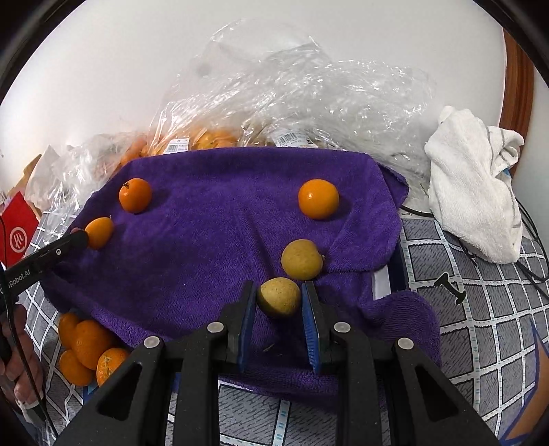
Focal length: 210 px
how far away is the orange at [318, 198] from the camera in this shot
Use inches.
Approx. 6.5 inches

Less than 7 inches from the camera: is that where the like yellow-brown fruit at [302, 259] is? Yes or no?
Yes

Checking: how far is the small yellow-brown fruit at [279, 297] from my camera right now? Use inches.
Approx. 4.3 inches

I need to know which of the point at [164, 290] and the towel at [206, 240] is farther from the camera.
The towel at [206, 240]

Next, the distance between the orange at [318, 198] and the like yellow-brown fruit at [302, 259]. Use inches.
Approx. 2.3 inches

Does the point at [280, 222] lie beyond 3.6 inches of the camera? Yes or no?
Yes

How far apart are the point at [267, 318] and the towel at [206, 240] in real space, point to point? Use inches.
Approx. 3.4 inches

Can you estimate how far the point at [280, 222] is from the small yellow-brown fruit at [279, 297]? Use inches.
Approx. 3.3 inches

